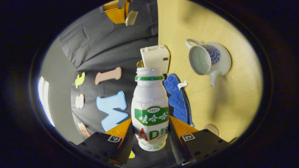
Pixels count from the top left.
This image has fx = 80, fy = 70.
The actual distance between the spot at pixel (100,71) and the white toaster at (156,57) is close to 26 inches.
From the viewpoint of this photo, the spot at pixel (100,50) is 23 inches away.
The range from the camera to the blue cloth at (178,98) is 13 inches.
Of the two, the spot at pixel (143,87) and the white toaster at (156,57), the farther is the white toaster at (156,57).
